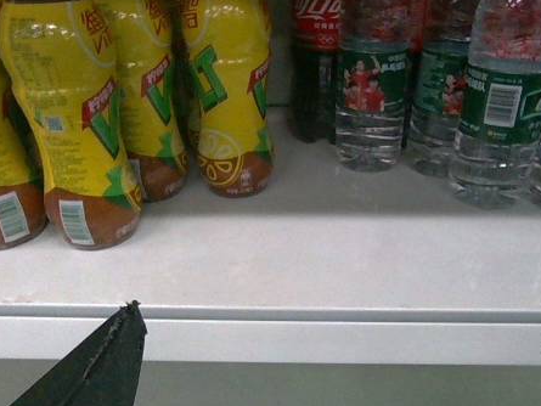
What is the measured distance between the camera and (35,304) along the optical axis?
315 mm

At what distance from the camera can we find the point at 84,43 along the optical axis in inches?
11.70

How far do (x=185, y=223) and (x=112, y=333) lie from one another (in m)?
0.31

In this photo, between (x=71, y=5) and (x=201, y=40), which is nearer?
(x=71, y=5)

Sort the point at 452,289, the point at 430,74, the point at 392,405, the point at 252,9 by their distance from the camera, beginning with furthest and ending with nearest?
the point at 392,405
the point at 430,74
the point at 252,9
the point at 452,289

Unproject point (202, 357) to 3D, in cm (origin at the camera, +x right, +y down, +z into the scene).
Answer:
(-4.3, 9.9, 31.0)

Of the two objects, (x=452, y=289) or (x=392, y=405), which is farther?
(x=392, y=405)

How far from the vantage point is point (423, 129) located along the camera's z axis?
0.44 m

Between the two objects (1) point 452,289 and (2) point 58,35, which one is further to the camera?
(1) point 452,289

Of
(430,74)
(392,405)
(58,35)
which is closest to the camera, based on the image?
(58,35)

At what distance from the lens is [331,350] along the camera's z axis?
302mm

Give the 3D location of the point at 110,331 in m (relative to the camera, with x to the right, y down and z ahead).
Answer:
(-0.028, 0.023, 0.088)

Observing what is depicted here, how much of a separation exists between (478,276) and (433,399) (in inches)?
10.69

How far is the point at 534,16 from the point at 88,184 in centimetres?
32.7

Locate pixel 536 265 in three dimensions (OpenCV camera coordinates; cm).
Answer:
(18.9, 4.5, 33.4)

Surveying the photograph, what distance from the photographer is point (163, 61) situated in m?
0.38

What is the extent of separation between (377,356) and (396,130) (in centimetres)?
22.8

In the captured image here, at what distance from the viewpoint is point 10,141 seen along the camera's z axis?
0.34 m

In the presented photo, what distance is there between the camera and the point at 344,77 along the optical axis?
436 millimetres

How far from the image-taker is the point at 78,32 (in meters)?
0.29

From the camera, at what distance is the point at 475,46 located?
358 millimetres

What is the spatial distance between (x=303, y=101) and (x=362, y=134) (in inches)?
3.49

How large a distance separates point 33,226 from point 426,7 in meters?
0.36
